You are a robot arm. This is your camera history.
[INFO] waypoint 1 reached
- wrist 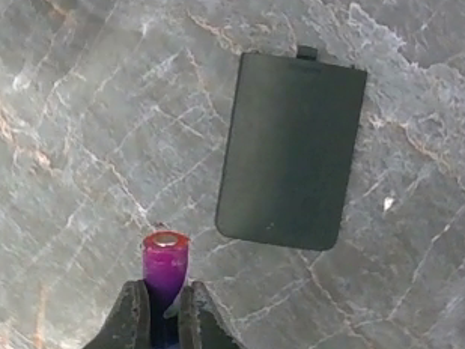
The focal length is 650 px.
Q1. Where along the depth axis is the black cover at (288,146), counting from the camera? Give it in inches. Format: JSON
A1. {"answer_in": 7.7}

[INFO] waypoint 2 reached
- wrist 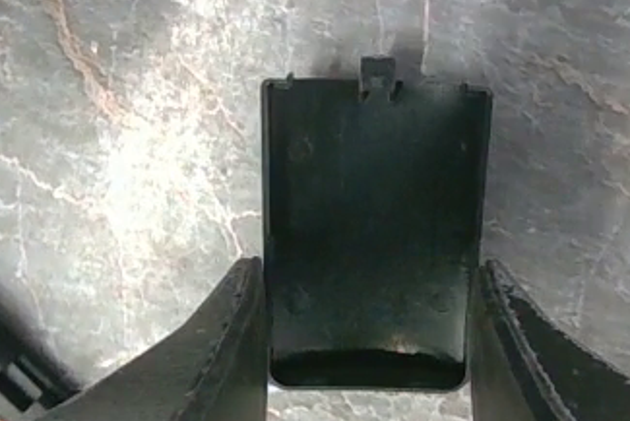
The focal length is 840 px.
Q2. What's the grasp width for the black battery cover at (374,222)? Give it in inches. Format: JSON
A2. {"answer_in": 1.5}

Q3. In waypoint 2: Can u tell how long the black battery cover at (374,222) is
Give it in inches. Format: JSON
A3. {"answer_in": 2.3}

